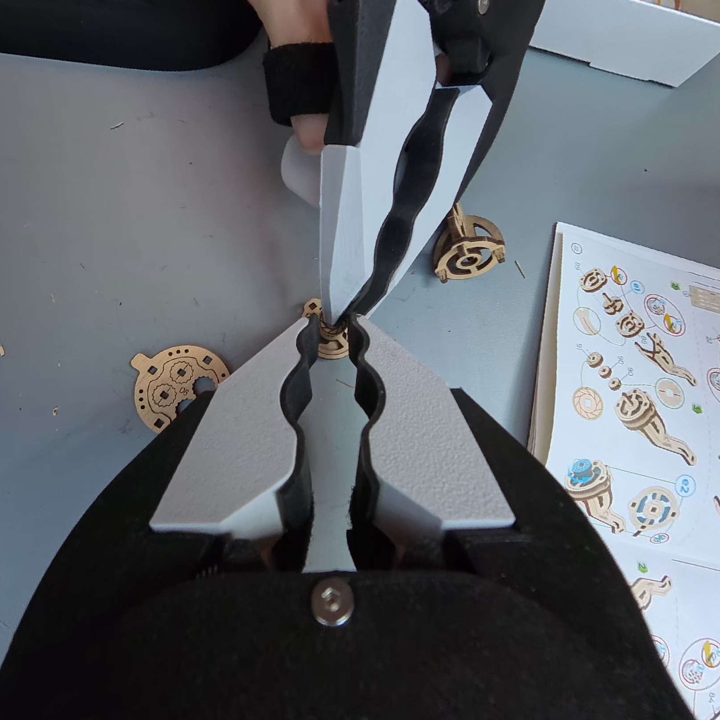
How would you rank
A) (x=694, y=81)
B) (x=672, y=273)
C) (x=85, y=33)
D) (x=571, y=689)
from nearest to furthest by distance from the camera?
(x=571, y=689) → (x=85, y=33) → (x=672, y=273) → (x=694, y=81)

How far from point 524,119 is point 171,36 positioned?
0.188m

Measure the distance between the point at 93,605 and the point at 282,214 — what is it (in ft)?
0.539

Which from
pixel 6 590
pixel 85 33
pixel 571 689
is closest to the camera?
pixel 571 689

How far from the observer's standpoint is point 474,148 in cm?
14.8

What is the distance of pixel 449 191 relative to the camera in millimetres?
149

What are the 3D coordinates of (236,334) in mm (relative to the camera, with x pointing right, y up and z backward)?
(-59, 12, -163)

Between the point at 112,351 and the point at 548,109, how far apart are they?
0.265m

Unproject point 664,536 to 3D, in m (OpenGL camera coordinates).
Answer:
(0.140, -0.081, -0.178)

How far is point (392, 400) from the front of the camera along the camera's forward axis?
0.305ft

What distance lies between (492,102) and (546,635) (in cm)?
17.0

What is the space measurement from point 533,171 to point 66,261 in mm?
242

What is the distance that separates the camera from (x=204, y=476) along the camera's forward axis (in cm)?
7.1

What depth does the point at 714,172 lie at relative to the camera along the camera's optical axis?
0.222 metres

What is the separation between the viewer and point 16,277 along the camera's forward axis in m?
0.149

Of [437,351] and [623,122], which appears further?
[623,122]

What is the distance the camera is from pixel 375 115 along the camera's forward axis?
0.349 ft

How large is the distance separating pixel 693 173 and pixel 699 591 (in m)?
0.224

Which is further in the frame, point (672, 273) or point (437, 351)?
point (672, 273)

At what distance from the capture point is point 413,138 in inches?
5.49

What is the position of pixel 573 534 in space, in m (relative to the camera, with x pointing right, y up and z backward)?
(0.036, -0.030, -0.065)

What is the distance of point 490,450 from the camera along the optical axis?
81mm

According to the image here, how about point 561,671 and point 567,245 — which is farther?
point 567,245
